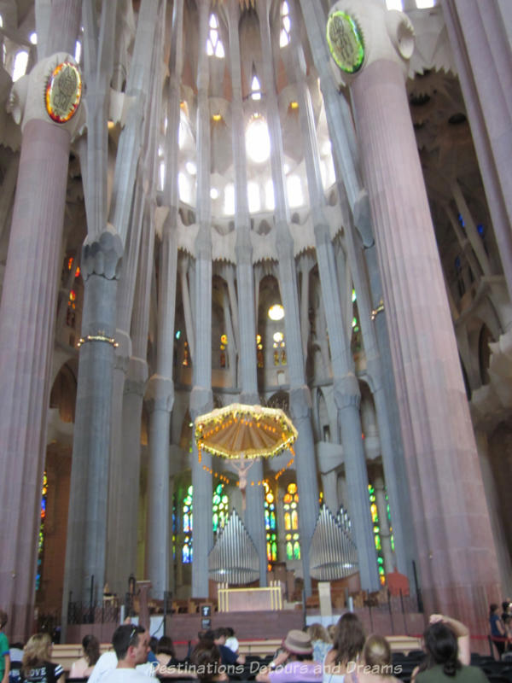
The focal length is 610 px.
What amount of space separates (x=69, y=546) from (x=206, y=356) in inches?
457

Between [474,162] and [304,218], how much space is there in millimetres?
9225

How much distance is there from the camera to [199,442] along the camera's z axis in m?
18.5

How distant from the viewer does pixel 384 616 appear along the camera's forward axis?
1210cm

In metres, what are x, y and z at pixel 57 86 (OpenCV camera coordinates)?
(-4.84, -6.21, 14.92)

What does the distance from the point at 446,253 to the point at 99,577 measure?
60.2ft

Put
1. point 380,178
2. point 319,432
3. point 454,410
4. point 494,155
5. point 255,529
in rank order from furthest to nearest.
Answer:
point 319,432 > point 255,529 > point 380,178 > point 454,410 > point 494,155

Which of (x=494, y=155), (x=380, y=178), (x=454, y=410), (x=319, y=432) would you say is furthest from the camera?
(x=319, y=432)

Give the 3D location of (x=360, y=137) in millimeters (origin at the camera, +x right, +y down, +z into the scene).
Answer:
(2648, -5177, 15500)

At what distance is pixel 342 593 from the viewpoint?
50.3ft

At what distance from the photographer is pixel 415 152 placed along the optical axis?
47.8ft

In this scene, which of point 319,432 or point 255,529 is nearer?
point 255,529

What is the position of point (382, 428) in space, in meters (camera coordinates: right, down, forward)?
(4.39, 3.00, 21.22)

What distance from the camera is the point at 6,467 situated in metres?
11.2

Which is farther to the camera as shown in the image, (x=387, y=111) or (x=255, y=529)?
(x=255, y=529)

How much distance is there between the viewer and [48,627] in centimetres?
1648

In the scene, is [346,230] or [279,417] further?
[346,230]

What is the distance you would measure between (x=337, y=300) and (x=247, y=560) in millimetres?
11725

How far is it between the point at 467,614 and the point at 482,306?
558 inches

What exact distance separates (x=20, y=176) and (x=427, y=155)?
14.9 meters

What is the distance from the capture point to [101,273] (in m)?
17.8

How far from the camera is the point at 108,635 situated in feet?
41.0

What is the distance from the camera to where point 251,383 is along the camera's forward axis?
25594 mm
